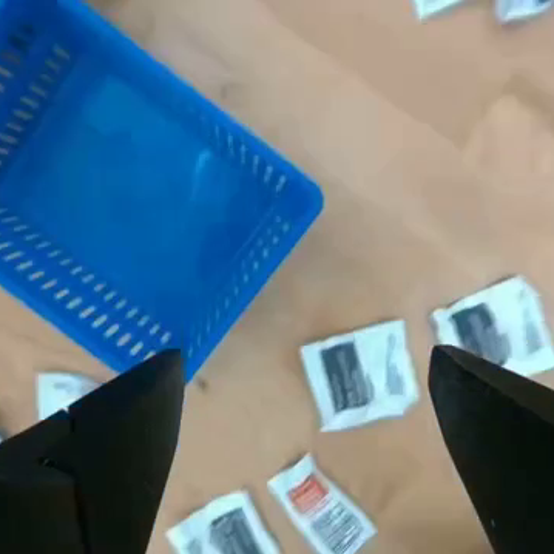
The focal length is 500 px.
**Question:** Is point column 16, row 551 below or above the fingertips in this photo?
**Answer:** Point column 16, row 551 appears below the fingertips in the photo.

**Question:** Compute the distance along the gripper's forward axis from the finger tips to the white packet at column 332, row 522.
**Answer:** Close to 118 millimetres.

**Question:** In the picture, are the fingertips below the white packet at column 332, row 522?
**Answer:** No.

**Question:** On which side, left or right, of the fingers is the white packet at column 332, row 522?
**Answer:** I'd say right.

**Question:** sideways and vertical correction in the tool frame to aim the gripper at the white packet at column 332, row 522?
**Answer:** It's 32 millimetres to the right and 168 millimetres down in the gripper's frame.

